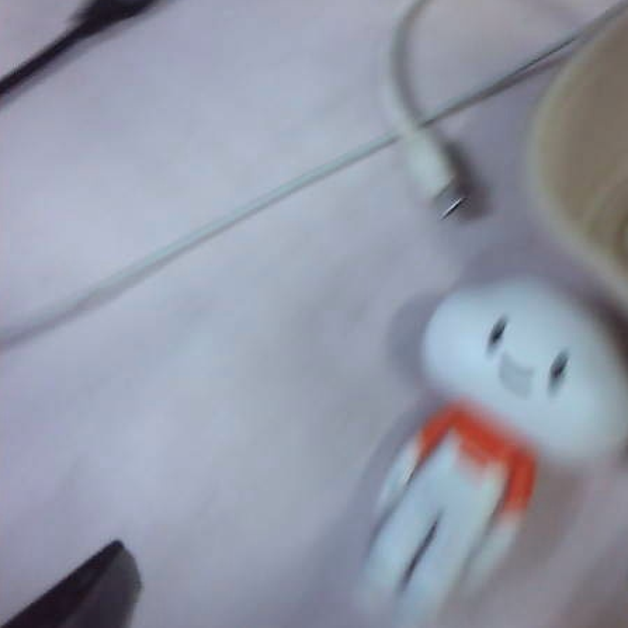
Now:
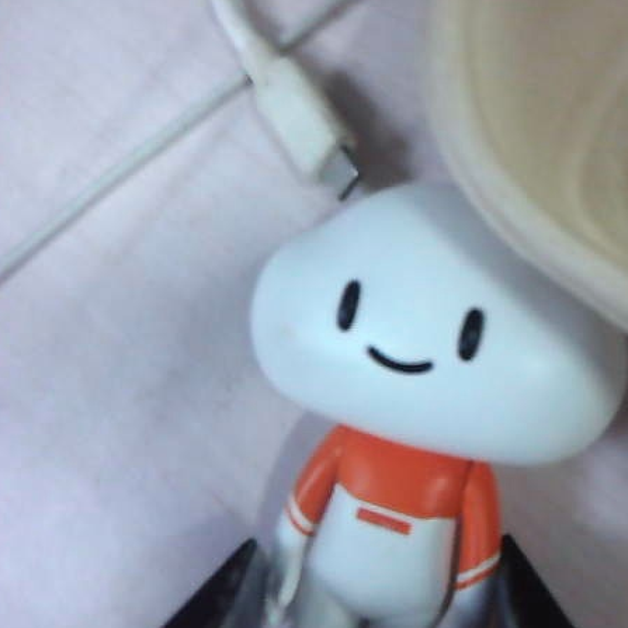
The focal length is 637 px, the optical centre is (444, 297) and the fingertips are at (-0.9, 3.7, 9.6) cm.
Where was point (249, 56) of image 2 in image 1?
[402, 126]
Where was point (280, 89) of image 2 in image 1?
[419, 148]
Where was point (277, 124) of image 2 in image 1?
[412, 169]
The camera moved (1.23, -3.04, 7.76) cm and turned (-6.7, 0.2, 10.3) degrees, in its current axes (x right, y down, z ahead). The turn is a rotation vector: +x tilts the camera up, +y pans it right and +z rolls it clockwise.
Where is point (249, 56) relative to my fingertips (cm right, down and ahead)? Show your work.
Same point in image 1: (402, 126)
Lens distortion: small
Without the rotation = (402, 126) rotated by (6.7, -0.2, -10.3) degrees = (360, 55)
Disparity in x = 360 − 249 = 111 px
Pixels from centre = 360 − 444 = -84 px
Depth = (focal length × move right − pixels from centre × move ahead) ÷ disparity = (637 × 1.23 − (-84) × 7.76) ÷ 111 = (783.51 − (-651.84)) ÷ 111 = 1435.35 ÷ 111 = 12.9 cm
Right of the camera = (x − centre x) × depth ÷ focal length = (249 − 444) × 12.9 ÷ 637 = -3.9 cm
Down from the camera = (y − centre y) × depth ÷ focal length = (56 − 297) × 12.9 ÷ 637 = -4.9 cm
Offset = (right, down, depth) − fingertips = (-3.9, -4.9, 12.9) − (-0.9, 3.7, 9.6) = (-3.0, -8.6, 3.3) cm
Between the fingers? no
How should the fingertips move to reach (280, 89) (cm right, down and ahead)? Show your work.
Same point in image 1: (419, 148)
Lens distortion: small
Without the rotation = (419, 148) rotated by (6.7, -0.2, -10.3) degrees = (382, 75)
Disparity in x = 382 − 280 = 102 px
Pixels from centre = 382 − 444 = -62 px
Depth = (focal length × move right − pixels from centre × move ahead) ÷ disparity = (637 × 1.23 − (-62) × 7.76) ÷ 102 = (783.51 − (-481.12)) ÷ 102 = 1264.63 ÷ 102 = 12.4 cm
Right of the camera = (x − centre x) × depth ÷ focal length = (280 − 444) × 12.4 ÷ 637 = -3.2 cm
Down from the camera = (y − centre y) × depth ÷ focal length = (89 − 297) × 12.4 ÷ 637 = -4.0 cm
Offset = (right, down, depth) − fingertips = (-3.2, -4.0, 12.4) − (-0.9, 3.7, 9.6) = (-2.3, -7.7, 2.8) cm
Between the fingers? no
